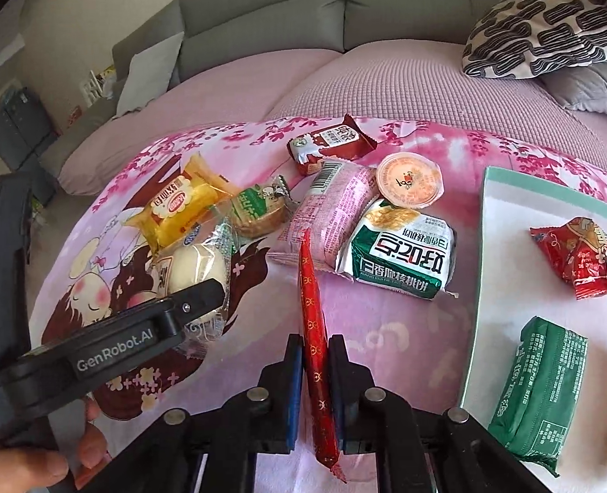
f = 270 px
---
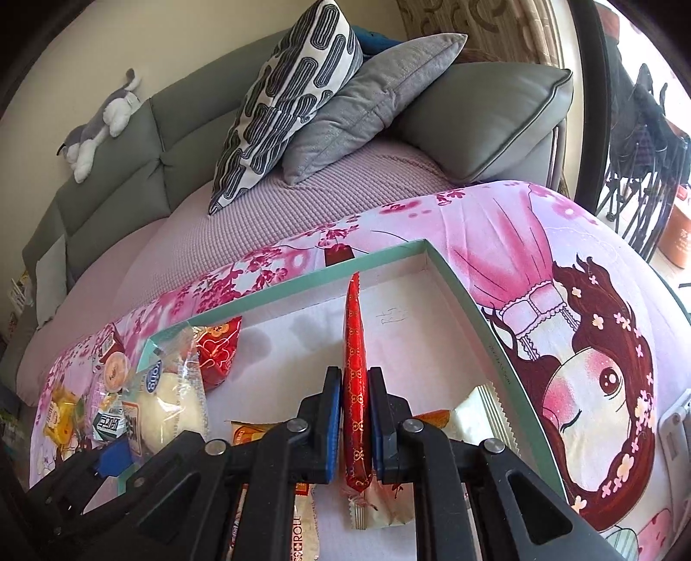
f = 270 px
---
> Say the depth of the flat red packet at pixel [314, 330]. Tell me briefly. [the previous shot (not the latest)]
I'd estimate 0.111m.
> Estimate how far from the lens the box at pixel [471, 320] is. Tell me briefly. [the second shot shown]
Approximately 0.158m.
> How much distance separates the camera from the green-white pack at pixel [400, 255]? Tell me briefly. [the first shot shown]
It's about 0.146m away.
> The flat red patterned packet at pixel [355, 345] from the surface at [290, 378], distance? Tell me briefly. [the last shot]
It's about 0.087m.
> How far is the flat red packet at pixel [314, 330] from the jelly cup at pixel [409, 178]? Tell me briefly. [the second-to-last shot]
They're about 0.129m apart.
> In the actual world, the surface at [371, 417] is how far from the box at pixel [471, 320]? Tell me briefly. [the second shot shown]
Around 0.103m.
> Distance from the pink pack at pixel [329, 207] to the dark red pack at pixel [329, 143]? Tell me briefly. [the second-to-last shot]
Approximately 0.101m.
